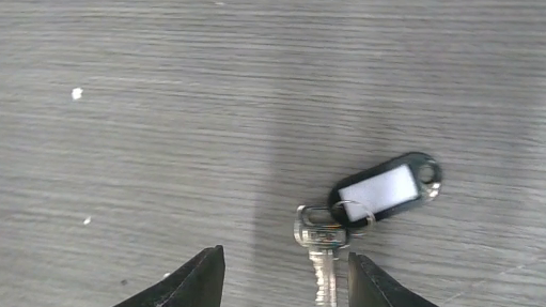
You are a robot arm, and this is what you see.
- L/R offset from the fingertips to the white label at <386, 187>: right by 4.2 centimeters
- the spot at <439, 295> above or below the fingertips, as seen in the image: below
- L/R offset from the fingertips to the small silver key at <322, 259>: right by 1.7 centimeters
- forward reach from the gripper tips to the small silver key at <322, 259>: 2.3 centimeters
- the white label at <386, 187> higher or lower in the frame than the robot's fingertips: higher
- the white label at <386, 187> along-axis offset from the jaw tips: 3.8 centimeters
